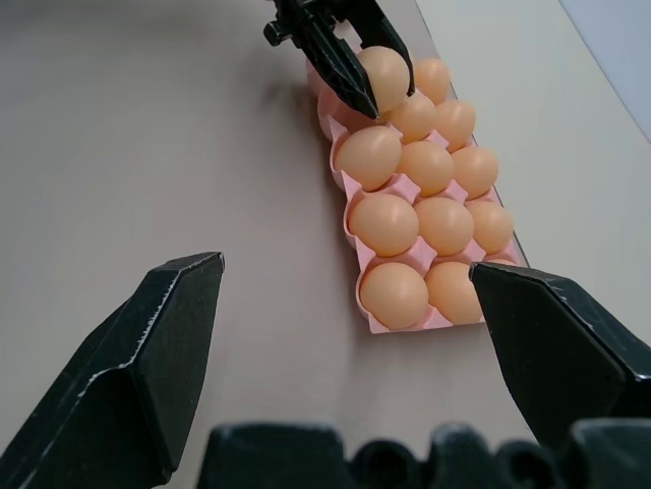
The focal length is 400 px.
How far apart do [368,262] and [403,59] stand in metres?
0.140

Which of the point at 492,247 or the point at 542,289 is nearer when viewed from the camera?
the point at 542,289

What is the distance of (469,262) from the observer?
0.879 feet

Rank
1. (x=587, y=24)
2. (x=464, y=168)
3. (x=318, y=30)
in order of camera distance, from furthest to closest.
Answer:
(x=587, y=24) > (x=464, y=168) > (x=318, y=30)

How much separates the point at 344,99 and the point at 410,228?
9.4cm

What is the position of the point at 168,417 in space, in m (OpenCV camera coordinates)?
(-0.025, 0.029, 0.066)

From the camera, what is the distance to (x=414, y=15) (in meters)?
0.450

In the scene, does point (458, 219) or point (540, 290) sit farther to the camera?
point (458, 219)

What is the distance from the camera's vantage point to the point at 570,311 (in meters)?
0.067

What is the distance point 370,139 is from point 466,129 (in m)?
0.099

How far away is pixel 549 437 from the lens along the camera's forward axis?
0.073 m

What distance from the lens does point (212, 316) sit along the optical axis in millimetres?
97

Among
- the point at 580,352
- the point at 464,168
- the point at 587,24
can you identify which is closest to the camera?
the point at 580,352

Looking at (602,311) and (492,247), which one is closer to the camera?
(602,311)

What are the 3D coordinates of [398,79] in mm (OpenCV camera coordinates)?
(51, -108, 263)

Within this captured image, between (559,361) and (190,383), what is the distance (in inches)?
2.67

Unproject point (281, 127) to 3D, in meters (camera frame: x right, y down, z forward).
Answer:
(-0.029, -0.086, 0.299)

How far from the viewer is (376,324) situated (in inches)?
8.87

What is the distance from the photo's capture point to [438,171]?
276 mm

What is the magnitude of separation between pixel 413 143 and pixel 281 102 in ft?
0.348

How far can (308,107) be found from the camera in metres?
0.319

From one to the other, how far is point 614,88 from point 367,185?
0.555m

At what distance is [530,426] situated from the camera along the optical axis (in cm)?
7.9
